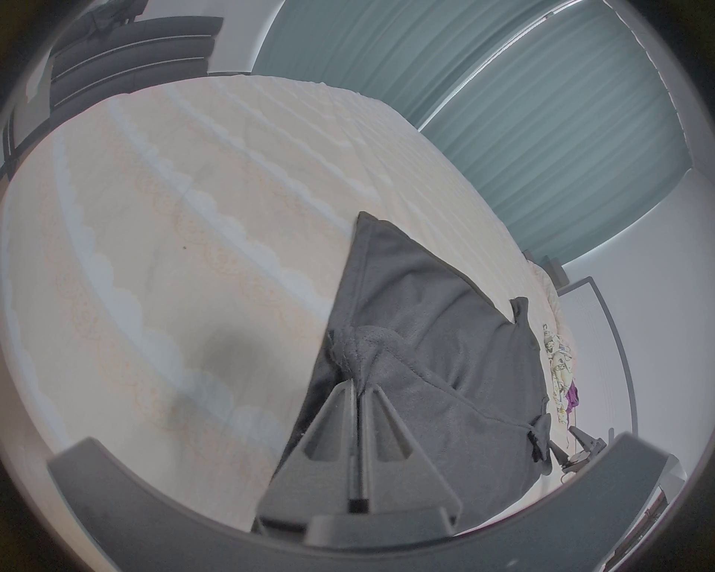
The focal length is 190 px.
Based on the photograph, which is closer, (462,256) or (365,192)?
(365,192)

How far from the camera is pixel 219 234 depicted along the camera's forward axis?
0.102 meters

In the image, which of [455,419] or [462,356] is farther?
[462,356]

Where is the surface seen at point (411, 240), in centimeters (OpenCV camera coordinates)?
(5.9, -5.0, 20.5)

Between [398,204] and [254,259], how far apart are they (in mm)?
205

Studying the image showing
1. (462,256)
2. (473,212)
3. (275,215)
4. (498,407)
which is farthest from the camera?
(473,212)

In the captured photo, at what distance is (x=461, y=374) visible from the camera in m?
0.167

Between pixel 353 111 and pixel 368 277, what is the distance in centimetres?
50.2

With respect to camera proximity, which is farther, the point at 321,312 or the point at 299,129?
the point at 299,129

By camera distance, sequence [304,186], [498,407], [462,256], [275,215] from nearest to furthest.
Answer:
1. [275,215]
2. [304,186]
3. [498,407]
4. [462,256]

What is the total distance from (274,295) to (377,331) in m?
0.073

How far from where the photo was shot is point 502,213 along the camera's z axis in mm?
1282

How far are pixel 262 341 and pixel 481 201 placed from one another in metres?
1.165

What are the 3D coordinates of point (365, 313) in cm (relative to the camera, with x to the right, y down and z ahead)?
(0.5, 1.9, 13.4)

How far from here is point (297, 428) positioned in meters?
0.083

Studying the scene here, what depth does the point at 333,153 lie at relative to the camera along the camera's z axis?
0.740ft

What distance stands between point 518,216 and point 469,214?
128.8 cm

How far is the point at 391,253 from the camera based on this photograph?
0.175 metres

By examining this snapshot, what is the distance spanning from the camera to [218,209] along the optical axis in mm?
108

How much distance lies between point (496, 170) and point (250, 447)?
174.0 cm

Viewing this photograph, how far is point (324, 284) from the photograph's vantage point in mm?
130

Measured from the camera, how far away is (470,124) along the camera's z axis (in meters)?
0.944

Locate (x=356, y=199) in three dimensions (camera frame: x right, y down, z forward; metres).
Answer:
(-0.001, -0.095, 0.200)
